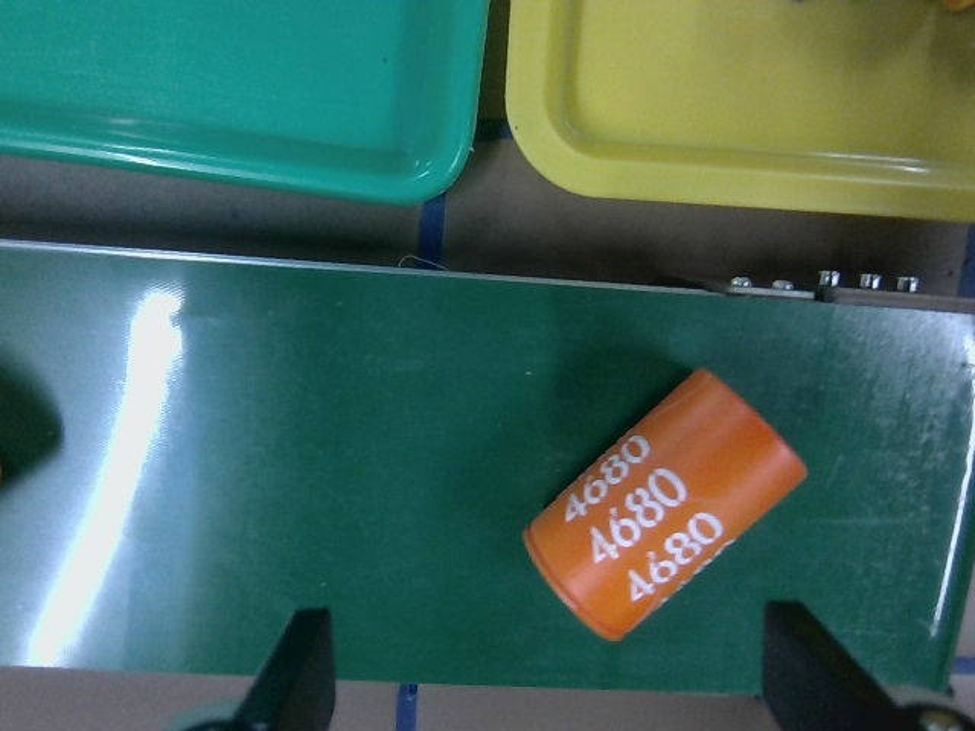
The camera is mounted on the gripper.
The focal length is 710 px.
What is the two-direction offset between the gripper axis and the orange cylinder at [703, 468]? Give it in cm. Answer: Move 5.1 cm right and 2.1 cm up.
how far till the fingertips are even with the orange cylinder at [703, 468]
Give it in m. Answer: 0.054 m along the approach axis.
